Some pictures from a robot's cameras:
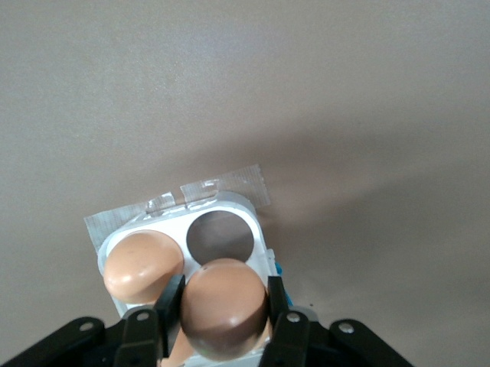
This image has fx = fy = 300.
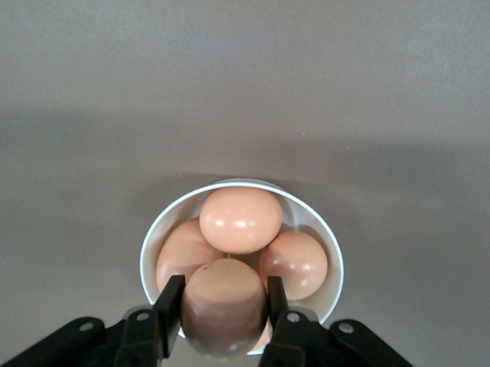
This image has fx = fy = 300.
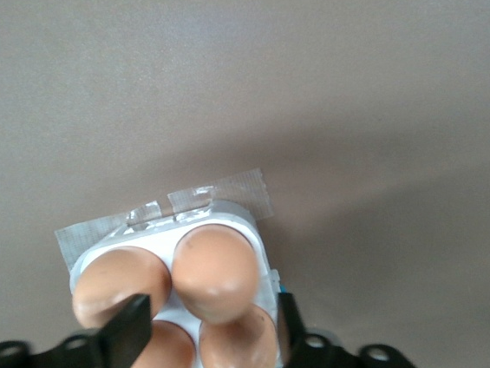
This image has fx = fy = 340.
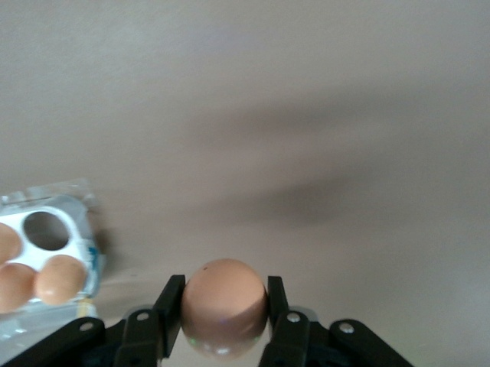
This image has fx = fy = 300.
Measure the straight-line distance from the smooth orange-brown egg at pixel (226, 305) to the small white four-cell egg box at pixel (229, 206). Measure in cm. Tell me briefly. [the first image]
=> Around 6.2cm.
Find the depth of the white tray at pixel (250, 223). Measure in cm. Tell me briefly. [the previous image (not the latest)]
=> 18.4cm.
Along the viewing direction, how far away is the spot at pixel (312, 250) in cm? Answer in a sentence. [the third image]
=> The camera is 20.9cm from the spot at pixel (312, 250).
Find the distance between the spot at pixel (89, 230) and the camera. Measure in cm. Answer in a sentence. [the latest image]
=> Its depth is about 29.5cm.
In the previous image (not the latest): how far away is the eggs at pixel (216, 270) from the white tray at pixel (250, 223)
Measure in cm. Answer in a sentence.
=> I'd say 3.8cm.
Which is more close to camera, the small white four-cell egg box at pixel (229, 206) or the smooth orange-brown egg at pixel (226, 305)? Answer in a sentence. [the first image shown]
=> The smooth orange-brown egg is closest.
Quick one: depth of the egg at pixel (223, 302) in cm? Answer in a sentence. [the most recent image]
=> I'd say 13.8cm.
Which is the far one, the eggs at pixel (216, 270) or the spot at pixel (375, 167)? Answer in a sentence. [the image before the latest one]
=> My answer is the spot at pixel (375, 167).
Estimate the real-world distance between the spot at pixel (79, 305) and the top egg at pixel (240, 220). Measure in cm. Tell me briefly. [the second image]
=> 18.0cm
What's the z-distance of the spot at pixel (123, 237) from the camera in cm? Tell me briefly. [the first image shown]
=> Somewhere near 17.4cm.
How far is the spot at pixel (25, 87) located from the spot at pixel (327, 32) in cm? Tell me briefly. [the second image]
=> About 19.1cm, straight-line.
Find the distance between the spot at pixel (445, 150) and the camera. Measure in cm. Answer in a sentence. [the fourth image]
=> I'd say 30.1cm.
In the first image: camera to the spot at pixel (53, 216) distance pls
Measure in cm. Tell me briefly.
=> Estimated at 21.3cm.
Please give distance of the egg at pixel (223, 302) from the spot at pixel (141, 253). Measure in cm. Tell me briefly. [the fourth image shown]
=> Somewhere around 20.5cm.
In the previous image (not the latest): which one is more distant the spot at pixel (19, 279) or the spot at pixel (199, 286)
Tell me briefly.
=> The spot at pixel (19, 279), I'd say.
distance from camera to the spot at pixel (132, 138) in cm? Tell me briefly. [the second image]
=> Depth: 19.6cm.
